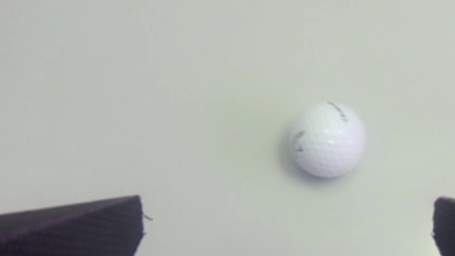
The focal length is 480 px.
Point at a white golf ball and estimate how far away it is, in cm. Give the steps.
Position in the image: (328, 136)
Opposite edges: (301, 167), (355, 113)
Size in the image = sqrt((355 - 301)**2 + (167 - 113)**2) = 76 px
Physical size ~ 4.2 cm
Depth = focal length * physical size / size in the image = 480 * 4.2 / 76 = 26.5 cm
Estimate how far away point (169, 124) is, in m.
0.31
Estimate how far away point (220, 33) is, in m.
0.34
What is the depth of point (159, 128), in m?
0.31
